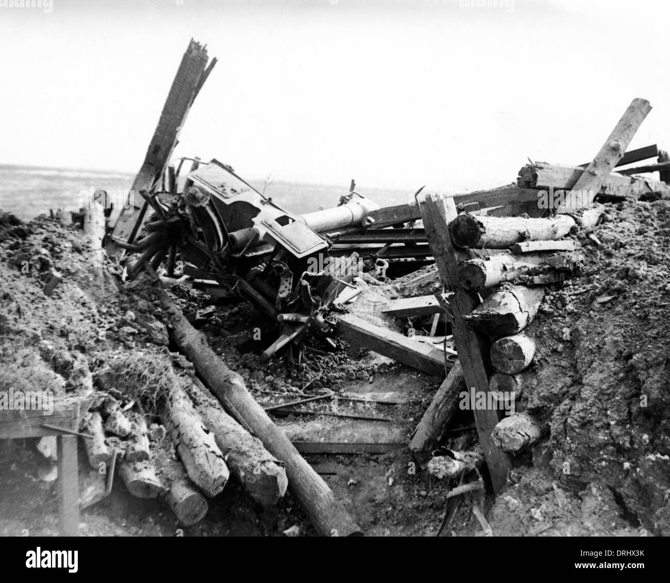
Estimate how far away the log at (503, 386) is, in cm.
450.4
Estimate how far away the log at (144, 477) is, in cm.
409.4
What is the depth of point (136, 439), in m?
4.340
